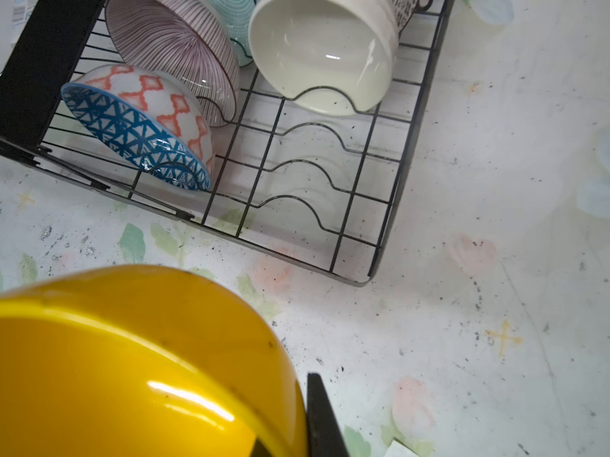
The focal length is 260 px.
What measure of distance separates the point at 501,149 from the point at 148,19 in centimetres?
33.2

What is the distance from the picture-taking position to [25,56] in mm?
275

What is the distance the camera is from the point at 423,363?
209 millimetres

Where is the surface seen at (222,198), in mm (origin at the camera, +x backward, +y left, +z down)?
(-267, 87, -29)

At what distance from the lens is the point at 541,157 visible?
230 millimetres

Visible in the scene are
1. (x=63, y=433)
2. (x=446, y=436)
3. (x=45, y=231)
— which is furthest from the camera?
(x=45, y=231)

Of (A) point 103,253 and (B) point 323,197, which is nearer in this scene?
(B) point 323,197

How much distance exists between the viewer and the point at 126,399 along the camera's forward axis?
0.297 feet

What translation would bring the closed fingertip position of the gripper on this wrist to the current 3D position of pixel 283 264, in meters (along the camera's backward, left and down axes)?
(-0.152, 0.018, -0.022)

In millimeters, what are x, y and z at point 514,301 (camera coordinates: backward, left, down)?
(-209, -170, 55)

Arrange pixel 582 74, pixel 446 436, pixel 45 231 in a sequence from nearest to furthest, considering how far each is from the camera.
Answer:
pixel 446 436 < pixel 582 74 < pixel 45 231

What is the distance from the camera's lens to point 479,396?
0.650 ft

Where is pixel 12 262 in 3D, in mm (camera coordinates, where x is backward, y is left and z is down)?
(-296, 353, 38)

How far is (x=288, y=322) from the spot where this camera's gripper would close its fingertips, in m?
0.144

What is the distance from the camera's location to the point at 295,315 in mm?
232

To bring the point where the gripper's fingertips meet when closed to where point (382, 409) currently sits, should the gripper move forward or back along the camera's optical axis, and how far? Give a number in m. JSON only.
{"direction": "forward", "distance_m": 0.114}

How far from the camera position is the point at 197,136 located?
197 millimetres

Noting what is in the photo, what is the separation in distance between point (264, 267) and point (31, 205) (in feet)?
1.027

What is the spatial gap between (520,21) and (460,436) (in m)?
0.353

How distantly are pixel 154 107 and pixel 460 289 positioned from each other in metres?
0.267

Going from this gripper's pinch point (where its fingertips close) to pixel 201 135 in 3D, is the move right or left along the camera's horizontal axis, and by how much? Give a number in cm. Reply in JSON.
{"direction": "left", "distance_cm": 7.8}

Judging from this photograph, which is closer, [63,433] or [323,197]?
[63,433]

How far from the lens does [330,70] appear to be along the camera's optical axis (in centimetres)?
24.2

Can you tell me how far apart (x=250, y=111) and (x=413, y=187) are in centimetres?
18.3

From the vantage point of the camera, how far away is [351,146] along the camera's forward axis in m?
0.257

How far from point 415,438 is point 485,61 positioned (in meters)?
0.322

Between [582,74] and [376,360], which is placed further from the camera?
[582,74]
